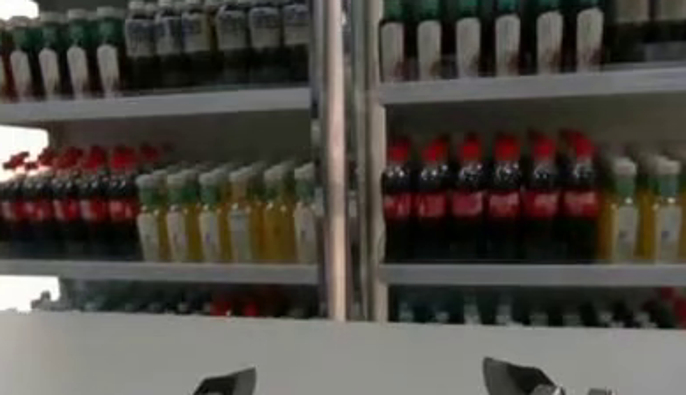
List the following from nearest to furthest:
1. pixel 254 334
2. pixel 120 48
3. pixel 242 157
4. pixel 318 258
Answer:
pixel 254 334 → pixel 318 258 → pixel 120 48 → pixel 242 157

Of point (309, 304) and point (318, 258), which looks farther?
point (309, 304)

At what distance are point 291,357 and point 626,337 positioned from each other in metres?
0.33

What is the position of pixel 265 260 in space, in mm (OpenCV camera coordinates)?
(-167, 137, 1255)

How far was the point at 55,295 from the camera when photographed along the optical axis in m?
1.60

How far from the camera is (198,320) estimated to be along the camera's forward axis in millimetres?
677

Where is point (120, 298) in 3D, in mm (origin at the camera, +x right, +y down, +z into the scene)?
(-579, 265, 1506)

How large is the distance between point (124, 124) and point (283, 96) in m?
0.64

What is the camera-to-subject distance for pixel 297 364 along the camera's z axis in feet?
1.78

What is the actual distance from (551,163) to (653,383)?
0.69m

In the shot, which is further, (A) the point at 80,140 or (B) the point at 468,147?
(A) the point at 80,140

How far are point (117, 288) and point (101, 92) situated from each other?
1.682ft

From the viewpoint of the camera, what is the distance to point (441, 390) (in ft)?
1.57

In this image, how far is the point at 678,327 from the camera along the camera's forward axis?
1.12 meters

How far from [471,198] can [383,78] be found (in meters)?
0.29

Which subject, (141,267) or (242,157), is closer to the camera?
(141,267)

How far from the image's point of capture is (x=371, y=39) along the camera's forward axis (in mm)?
1145

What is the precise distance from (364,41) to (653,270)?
2.265ft

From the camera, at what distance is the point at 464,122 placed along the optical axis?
1443 millimetres

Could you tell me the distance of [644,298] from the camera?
1273mm

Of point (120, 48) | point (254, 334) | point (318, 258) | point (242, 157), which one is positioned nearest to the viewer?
point (254, 334)

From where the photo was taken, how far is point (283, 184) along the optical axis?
123.7 cm

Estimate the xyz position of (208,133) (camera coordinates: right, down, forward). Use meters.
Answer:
(-0.356, -0.167, 1.576)
